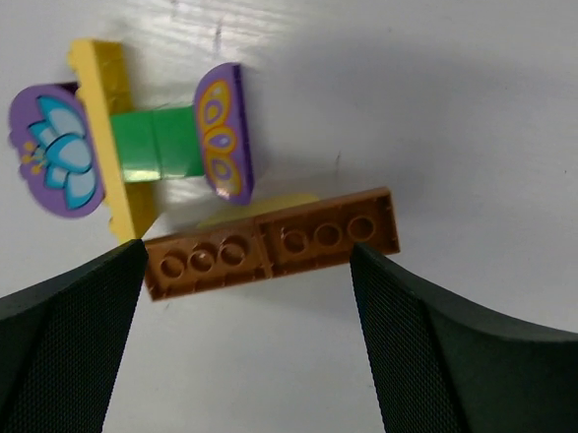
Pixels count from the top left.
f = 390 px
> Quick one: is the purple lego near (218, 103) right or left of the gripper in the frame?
Left.
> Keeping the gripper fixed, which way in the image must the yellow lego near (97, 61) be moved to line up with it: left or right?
Right.
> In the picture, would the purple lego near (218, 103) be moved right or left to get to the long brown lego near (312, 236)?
Right.
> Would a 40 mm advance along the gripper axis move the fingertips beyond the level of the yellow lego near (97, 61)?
No.
